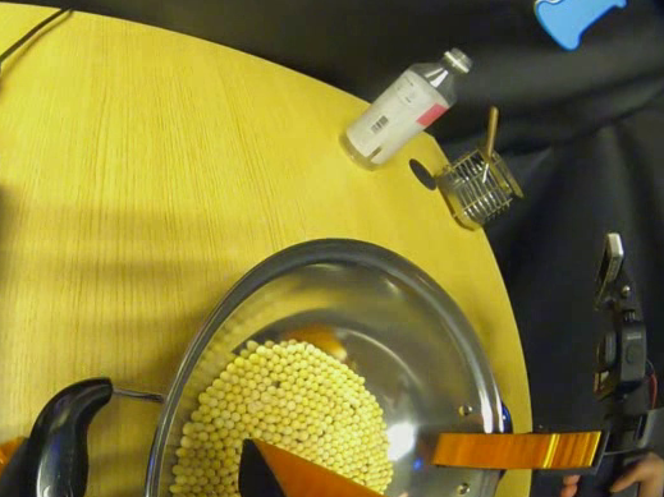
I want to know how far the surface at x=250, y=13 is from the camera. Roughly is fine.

It's about 41 cm away.

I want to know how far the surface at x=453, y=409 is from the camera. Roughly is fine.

It's about 28 cm away.

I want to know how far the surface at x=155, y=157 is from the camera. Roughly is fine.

It's about 28 cm away.

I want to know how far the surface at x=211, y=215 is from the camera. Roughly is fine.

It's about 28 cm away.

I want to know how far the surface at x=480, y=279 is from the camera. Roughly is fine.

It's about 52 cm away.

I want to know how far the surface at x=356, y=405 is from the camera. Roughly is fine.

It's about 27 cm away.

